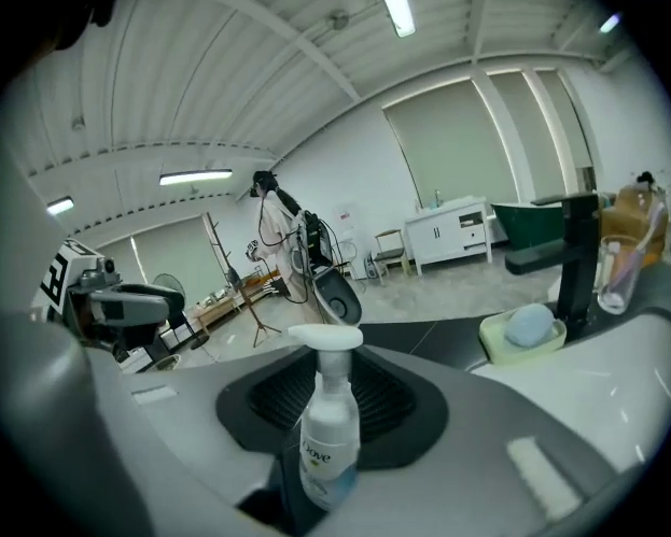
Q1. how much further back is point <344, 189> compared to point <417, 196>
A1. 0.43 m

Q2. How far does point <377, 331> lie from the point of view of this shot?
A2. 0.32 m

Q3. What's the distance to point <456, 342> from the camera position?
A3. 0.21 m

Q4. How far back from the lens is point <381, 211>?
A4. 2.42 m

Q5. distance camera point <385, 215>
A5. 2.42 m

